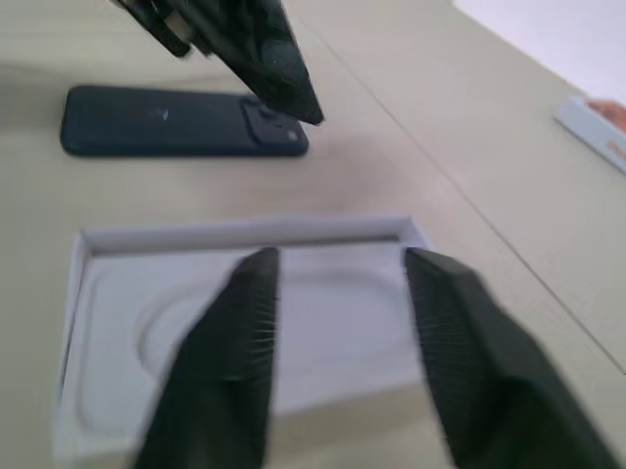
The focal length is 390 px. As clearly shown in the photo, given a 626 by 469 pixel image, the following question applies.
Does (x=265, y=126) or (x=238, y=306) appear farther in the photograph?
(x=265, y=126)

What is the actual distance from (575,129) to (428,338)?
497 millimetres

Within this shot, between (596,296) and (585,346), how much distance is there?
0.05 metres

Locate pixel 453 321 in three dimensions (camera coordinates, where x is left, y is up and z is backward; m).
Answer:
(-0.026, -0.016, -0.069)

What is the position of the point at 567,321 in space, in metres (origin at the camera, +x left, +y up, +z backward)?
(-0.163, -0.056, -0.240)

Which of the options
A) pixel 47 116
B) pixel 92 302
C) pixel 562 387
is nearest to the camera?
pixel 562 387

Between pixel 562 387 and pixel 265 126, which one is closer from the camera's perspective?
pixel 562 387

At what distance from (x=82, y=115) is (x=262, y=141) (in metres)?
0.12

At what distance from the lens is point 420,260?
0.287 feet

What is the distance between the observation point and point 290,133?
0.965 ft

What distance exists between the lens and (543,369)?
0.194 ft

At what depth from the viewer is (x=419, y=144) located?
1.142 ft

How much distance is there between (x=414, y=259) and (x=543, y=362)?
0.04 metres

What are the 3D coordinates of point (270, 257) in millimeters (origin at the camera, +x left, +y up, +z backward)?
(9, -6, -89)

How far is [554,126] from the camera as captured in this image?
440mm

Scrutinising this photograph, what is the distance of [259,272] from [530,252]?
0.26m

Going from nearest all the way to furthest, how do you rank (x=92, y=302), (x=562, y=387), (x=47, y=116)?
(x=562, y=387) → (x=92, y=302) → (x=47, y=116)

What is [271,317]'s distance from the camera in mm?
76

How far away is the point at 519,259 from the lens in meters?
0.27

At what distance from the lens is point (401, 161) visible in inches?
12.71

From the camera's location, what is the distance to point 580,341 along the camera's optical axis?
0.23 m

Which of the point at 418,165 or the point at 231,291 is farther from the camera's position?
the point at 418,165
